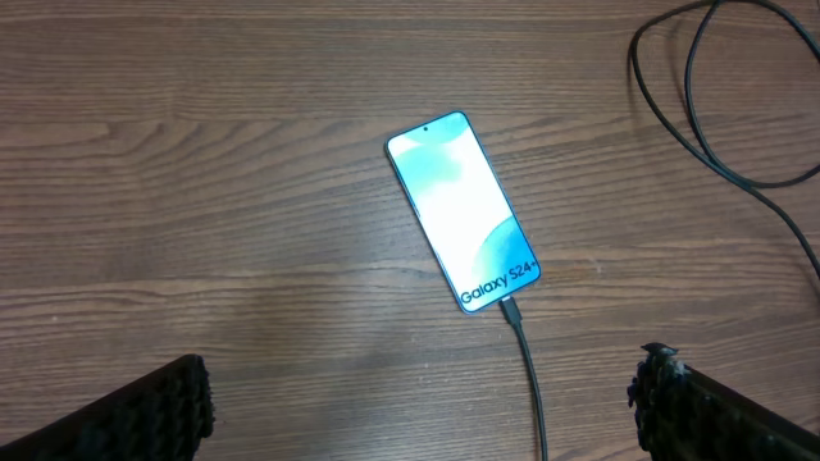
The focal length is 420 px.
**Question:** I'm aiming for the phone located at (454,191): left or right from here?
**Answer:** Pretty sure it's right.

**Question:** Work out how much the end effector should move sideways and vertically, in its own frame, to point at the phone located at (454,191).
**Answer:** Go 3.6 cm right and 4.9 cm down.

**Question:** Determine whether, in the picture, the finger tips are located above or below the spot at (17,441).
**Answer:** In the picture, the finger tips are above the spot at (17,441).

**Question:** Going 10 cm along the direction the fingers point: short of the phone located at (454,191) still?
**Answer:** yes

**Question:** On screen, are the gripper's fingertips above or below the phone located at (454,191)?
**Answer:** In the shot, the gripper's fingertips are below the phone located at (454,191).

